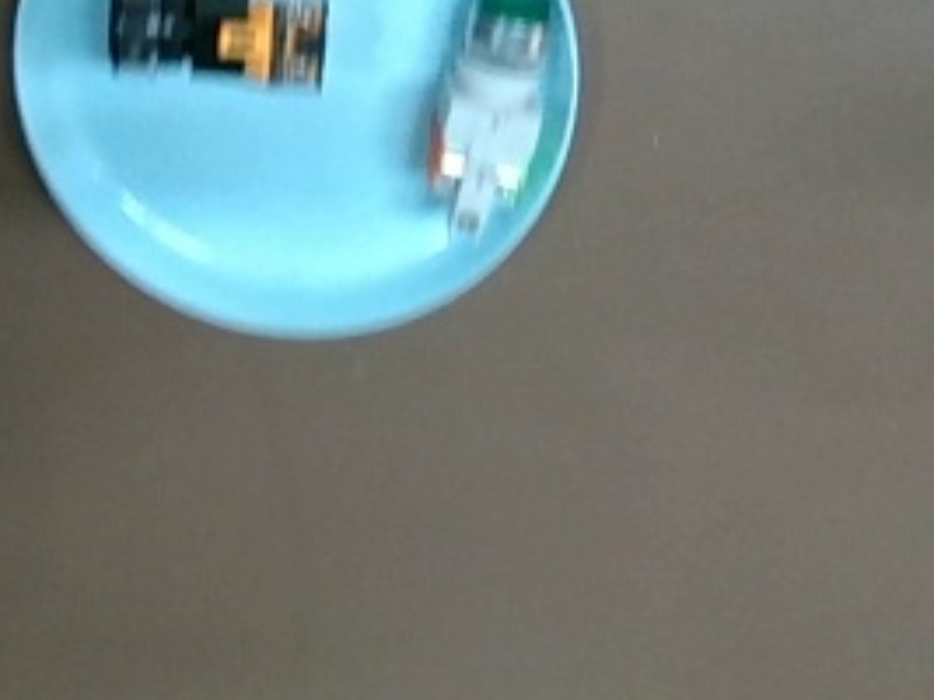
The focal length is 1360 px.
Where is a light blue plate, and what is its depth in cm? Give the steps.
Position in the image: (274, 211)
Opposite edges: (15, 66), (578, 66)
Size in pixels = 578 − 15 = 563 px
Actual size ≈ 18.5 cm
Distance = focal length × actual size / size in pixels = 1360 × 18.5 / 563 = 44.7 cm
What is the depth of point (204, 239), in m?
0.483
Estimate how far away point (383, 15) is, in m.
0.449
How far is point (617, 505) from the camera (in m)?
0.544
